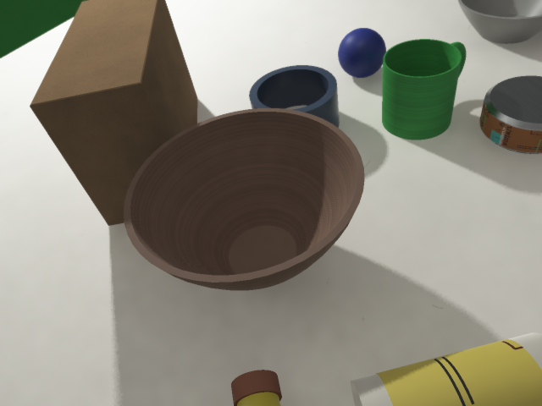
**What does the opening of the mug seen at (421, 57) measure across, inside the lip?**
around 6.8 cm

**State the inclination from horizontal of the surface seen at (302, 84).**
around 90°

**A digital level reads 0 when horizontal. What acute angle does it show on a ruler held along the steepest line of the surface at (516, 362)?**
around 14°

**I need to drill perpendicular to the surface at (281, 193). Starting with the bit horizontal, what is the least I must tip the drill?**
around 35°

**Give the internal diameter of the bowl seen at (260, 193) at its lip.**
around 16.5 cm

